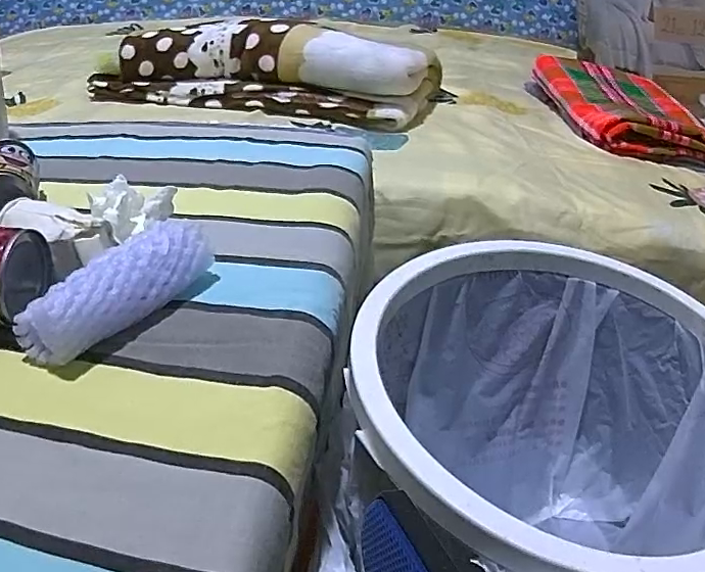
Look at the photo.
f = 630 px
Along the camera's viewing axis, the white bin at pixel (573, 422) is 41.1 cm out.
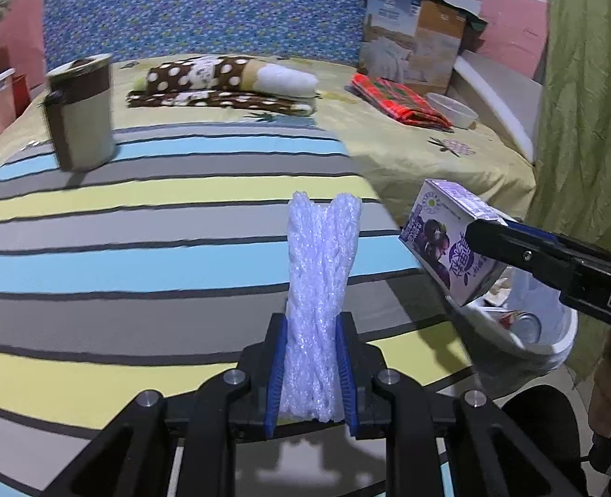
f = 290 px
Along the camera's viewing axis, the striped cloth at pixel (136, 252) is 21.0 cm out.
